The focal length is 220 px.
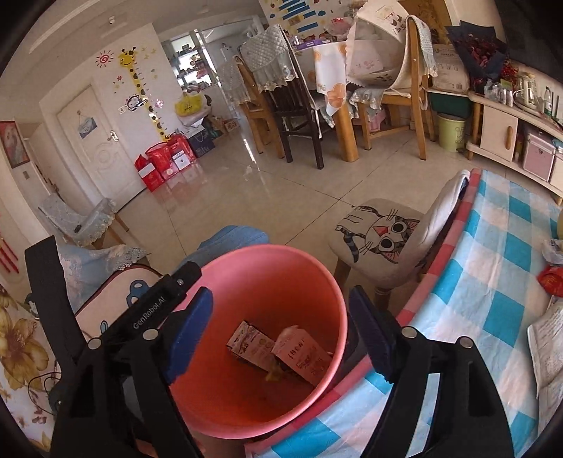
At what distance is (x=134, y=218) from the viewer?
2028mm

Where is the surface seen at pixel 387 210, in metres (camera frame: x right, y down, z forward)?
(0.299, -0.065, 0.570)

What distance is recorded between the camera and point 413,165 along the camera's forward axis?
110.4 centimetres

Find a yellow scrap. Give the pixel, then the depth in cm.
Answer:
(274, 375), 28.9 cm

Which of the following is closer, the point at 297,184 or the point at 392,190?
the point at 392,190

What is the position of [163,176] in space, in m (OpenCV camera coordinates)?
(-1.566, -0.736, 2.452)

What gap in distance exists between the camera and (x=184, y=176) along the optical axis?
2.327 metres

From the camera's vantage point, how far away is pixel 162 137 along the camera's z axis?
2486 millimetres

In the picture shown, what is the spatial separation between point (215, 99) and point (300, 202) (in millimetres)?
2852

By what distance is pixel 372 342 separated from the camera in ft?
0.257

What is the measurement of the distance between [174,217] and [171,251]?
0.462m

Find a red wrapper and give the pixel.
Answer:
(550, 280)

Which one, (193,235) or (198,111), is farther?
(198,111)

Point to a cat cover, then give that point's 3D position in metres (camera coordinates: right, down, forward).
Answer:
(380,232), at (0.253, -0.001, 0.524)

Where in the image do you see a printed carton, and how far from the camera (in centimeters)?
(252, 339), 31.2 centimeters

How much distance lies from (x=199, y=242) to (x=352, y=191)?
0.925 m

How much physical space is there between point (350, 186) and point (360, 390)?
3.650 ft

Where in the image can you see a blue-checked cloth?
[492,275]

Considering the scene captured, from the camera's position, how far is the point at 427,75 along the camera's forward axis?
2.786ft

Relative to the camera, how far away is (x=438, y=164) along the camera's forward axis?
1037 mm

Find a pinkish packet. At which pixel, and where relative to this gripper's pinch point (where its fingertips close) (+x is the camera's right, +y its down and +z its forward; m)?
[304, 355], offset (0.028, 0.133, 0.136)

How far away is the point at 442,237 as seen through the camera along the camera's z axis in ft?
0.836

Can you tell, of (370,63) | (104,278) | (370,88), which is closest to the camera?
(104,278)
